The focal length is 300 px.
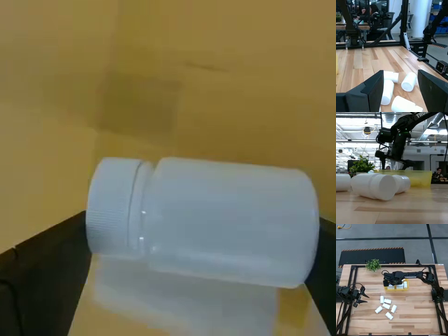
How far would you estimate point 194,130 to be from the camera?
14.1cm

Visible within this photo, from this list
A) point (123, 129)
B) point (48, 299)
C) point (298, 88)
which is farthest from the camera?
point (123, 129)

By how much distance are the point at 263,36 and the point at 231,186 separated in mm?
75

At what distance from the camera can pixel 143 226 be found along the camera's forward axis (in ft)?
0.298

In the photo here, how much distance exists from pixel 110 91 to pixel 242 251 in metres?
0.099

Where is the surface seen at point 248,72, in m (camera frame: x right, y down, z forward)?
(0.035, -0.041, 0.132)

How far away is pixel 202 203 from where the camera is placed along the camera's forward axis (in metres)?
0.089

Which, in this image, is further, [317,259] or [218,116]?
[218,116]

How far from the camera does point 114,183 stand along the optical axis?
0.094m

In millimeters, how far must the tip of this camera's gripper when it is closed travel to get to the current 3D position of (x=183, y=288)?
64

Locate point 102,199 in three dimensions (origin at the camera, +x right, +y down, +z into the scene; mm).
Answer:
(-20, 10, 92)

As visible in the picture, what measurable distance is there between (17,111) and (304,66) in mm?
142

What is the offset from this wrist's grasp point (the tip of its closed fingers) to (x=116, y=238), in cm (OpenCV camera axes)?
(-2.5, 0.2, -1.7)

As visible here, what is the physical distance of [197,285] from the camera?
0.506ft

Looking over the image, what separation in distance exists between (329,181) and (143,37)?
0.105 metres

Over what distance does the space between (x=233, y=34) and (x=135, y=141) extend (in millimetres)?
65

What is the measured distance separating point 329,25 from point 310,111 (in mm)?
34

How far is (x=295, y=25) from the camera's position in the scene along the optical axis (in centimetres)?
12.4

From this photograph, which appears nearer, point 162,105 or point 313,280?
point 313,280

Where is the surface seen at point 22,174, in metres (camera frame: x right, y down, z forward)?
(-0.081, 0.004, 0.166)

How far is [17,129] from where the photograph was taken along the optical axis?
6.37 inches

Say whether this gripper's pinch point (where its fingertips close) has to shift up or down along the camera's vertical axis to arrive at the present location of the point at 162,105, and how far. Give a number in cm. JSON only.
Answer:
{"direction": "up", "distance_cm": 4.9}

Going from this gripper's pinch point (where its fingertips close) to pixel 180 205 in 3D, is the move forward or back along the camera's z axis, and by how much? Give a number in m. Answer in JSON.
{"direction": "back", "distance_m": 0.020}

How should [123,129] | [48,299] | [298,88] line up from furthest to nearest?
1. [123,129]
2. [298,88]
3. [48,299]

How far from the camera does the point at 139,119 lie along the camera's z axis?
146 mm

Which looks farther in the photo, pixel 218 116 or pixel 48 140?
pixel 48 140

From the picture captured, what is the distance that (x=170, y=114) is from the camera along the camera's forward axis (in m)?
0.142
